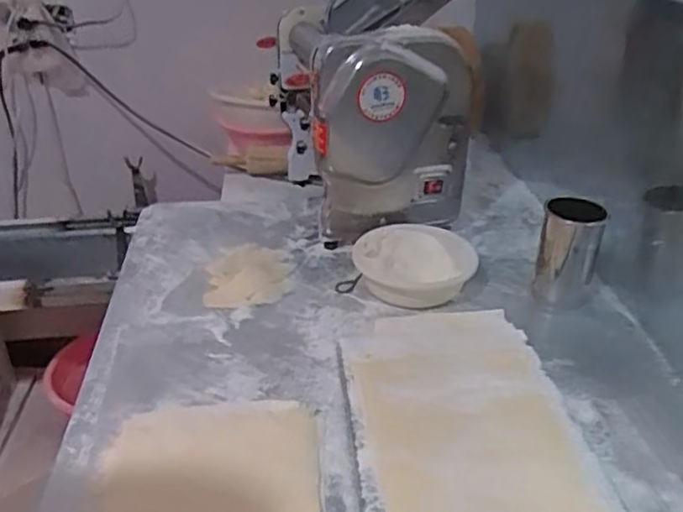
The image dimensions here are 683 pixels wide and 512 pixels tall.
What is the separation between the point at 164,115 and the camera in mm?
1565

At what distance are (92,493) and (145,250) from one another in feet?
1.76

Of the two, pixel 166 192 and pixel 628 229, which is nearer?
pixel 628 229

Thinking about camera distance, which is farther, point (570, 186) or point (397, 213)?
point (570, 186)

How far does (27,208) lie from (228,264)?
897 millimetres

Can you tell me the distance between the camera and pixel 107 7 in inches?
57.60

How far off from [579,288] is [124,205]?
1183 mm

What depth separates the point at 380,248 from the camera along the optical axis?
107.2 cm

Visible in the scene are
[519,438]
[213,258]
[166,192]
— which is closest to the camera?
[519,438]

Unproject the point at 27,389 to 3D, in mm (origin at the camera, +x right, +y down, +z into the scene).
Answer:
(-940, 401, 1988)

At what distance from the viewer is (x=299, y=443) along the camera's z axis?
781mm

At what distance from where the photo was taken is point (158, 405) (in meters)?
0.84

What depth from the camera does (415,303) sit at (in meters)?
1.02

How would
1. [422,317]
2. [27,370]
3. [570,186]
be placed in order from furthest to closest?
[27,370], [570,186], [422,317]

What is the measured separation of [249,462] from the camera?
756 millimetres

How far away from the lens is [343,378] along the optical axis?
881 mm

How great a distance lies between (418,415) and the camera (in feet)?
2.62

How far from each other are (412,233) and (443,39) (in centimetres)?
32.9

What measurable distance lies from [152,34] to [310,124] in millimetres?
605

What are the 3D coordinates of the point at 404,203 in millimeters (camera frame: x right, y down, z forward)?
(113, -94, 1189)

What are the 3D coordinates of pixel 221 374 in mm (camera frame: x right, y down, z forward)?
(-162, 161, 897)

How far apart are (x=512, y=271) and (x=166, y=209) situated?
67.0cm

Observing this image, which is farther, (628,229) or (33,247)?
(33,247)
